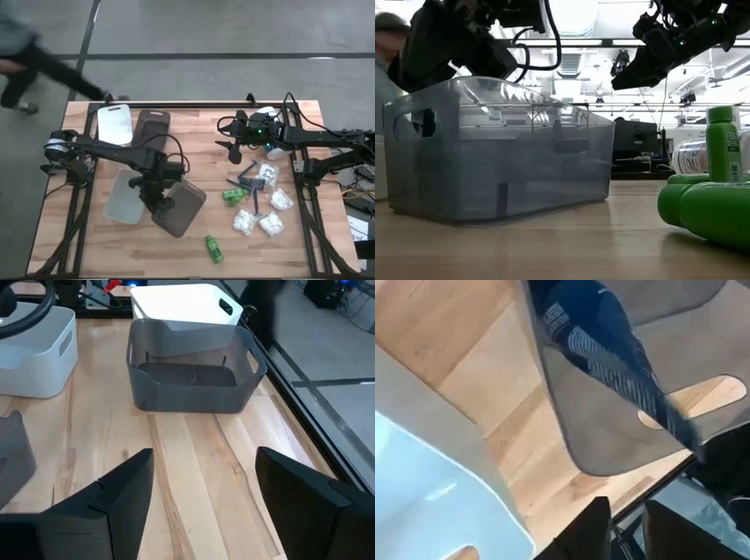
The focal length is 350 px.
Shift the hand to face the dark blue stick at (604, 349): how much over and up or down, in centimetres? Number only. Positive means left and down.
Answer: 0.7, -4.9
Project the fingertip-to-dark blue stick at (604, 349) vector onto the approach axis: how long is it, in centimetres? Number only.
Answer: 2.3
